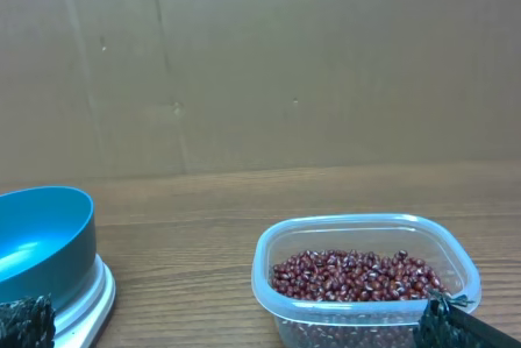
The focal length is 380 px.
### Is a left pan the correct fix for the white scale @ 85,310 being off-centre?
yes

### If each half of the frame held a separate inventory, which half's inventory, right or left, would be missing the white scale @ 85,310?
right

